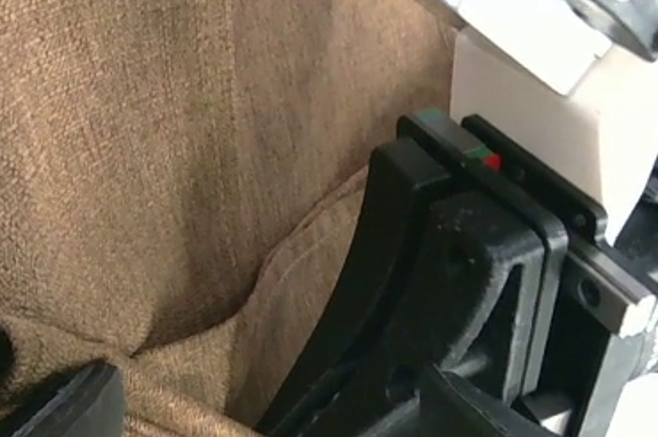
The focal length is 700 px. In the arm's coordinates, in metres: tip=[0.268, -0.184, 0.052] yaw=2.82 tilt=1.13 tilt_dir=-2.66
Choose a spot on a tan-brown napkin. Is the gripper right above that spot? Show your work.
Tan-brown napkin: at (178, 71)
Going straight down, the gripper lands at: (155, 361)
Gap right in the picture: about 0.012 m
Gap up in the picture: about 0.069 m
Picture right, in the arm's axes = (cos(yaw), sin(yaw)) = (cos(2.82), sin(2.82)) = (-0.949, 0.316)
Picture up, in the arm's axes = (-sin(yaw), cos(yaw)) = (-0.316, -0.949)
Move = gap right * picture right + gap up * picture up = 0.012 * (-0.949, 0.316) + 0.069 * (-0.316, -0.949) = (-0.033, -0.062) m
Goal = tip + move = (0.268, -0.184) + (-0.033, -0.062) = (0.235, -0.246) m
Distance to move = sqrt((-0.033)^2 + (-0.062)^2) = 0.070 m
Lined up (within 0.02 m)? 0.070 >= 0.02, so no
